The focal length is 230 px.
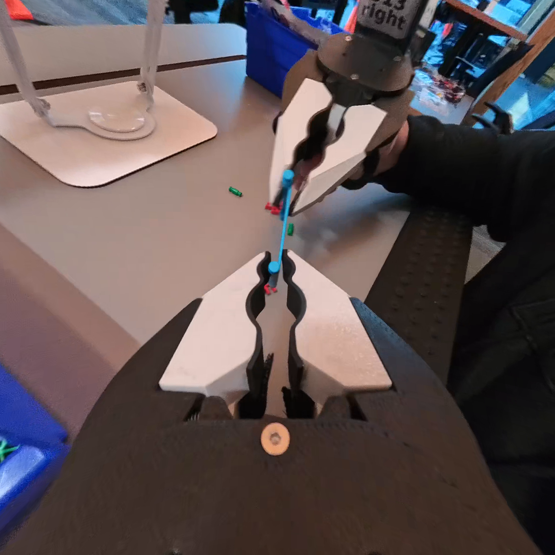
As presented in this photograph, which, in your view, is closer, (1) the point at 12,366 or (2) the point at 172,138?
(1) the point at 12,366

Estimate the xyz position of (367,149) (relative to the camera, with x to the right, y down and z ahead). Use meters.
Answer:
(0.059, -0.084, 0.154)

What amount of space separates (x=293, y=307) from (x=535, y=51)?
4011 mm

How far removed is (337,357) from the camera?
71 mm

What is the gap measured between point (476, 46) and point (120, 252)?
3.835m

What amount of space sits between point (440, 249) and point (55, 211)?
0.452m

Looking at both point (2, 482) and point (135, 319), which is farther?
point (135, 319)

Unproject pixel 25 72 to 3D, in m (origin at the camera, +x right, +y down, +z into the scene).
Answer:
(-0.243, -0.197, 0.224)

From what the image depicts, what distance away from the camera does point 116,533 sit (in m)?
0.038

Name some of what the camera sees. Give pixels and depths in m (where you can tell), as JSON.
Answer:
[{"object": "clear stand", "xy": [105, 144]}, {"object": "grey table", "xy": [150, 255], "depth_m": 0.227}]

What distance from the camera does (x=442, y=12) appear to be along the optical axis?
5.923 ft

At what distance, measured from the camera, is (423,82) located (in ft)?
5.238

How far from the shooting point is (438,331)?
24.5cm

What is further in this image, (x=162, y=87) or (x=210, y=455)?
(x=162, y=87)

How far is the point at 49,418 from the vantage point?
145mm

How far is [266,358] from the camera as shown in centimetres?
20.5

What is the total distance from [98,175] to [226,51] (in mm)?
504

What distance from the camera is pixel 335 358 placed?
0.071m
